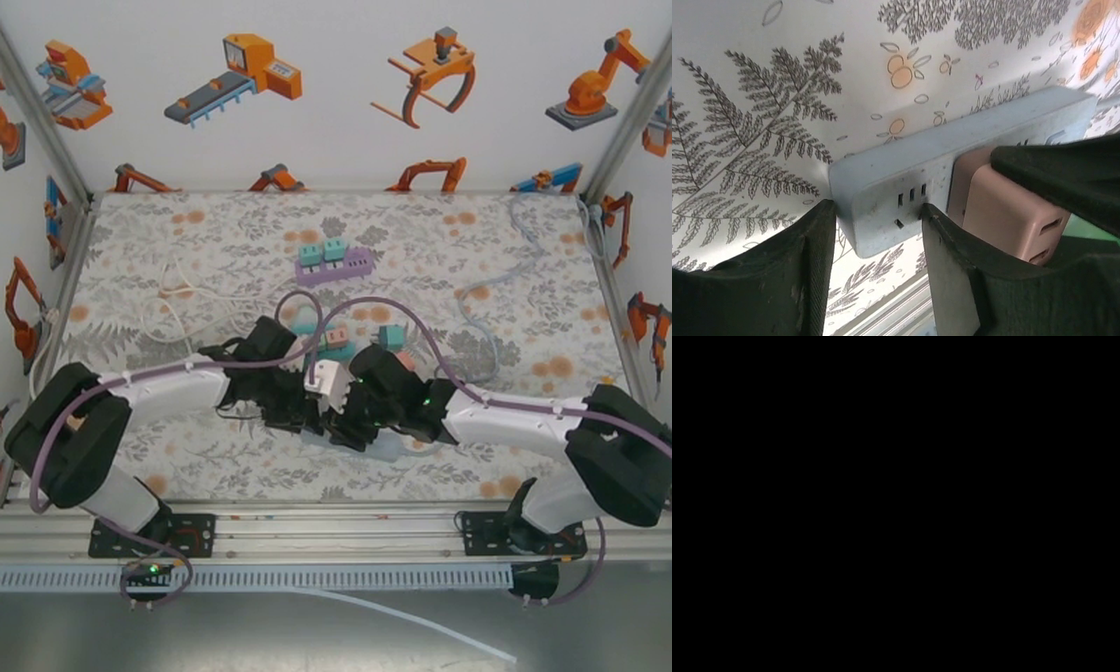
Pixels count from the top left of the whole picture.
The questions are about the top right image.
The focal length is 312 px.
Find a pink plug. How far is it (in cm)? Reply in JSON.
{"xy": [1013, 216], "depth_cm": 11.8}
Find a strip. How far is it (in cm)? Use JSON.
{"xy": [878, 192], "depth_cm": 12.8}
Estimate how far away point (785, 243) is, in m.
0.091
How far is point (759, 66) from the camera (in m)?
0.104
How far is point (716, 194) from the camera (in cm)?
12.0
